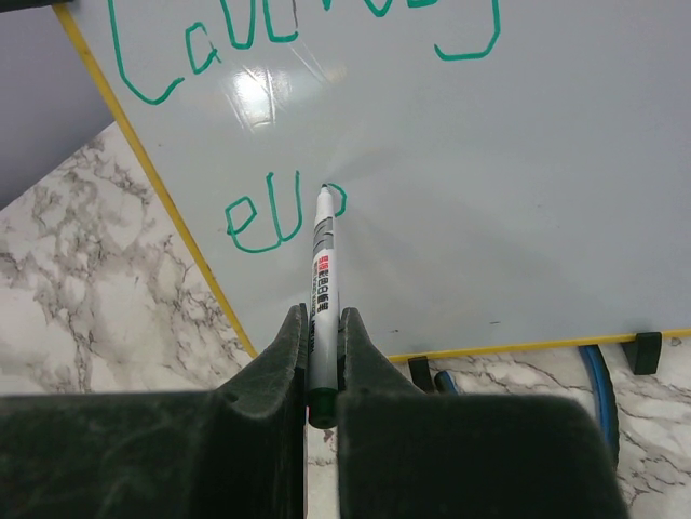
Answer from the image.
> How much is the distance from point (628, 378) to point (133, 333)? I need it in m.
0.402
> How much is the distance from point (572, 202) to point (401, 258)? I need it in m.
0.095
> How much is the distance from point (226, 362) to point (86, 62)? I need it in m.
0.238
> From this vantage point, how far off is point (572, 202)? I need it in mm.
218
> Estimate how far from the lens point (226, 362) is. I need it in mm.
353
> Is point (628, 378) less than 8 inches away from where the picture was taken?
no
